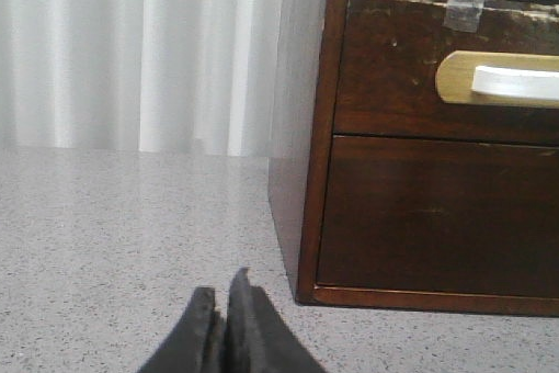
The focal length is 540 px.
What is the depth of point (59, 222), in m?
0.488
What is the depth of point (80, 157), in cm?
74.1
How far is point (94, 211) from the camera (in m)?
0.522
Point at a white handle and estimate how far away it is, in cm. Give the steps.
Location: (491, 79)
Edge pixels: (525, 99), (527, 71)
Size in the image = sqrt((527 - 525)**2 + (99 - 71)**2) = 28 px
True size ~ 1.5 cm
Depth = focal length * true size / size in the image = 540 * 1.5 / 28 = 28.9 cm
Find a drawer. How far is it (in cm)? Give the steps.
Location: (441, 216)
Edge pixels: (448, 291), (455, 141)
Size in the image = sqrt((455 - 448)**2 + (291 - 141)**2) = 150 px
True size ~ 9.9 cm
Depth = focal length * true size / size in the image = 540 * 9.9 / 150 = 35.6 cm
